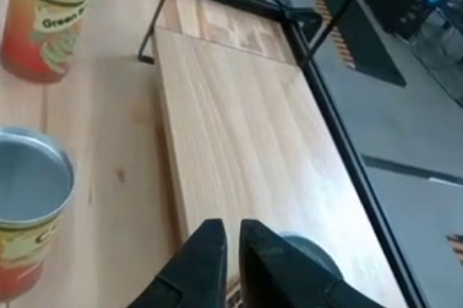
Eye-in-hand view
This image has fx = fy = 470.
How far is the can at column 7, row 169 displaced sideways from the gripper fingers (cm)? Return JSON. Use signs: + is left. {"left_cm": 11.8}
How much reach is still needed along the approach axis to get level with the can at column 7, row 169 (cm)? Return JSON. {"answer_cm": 15.4}
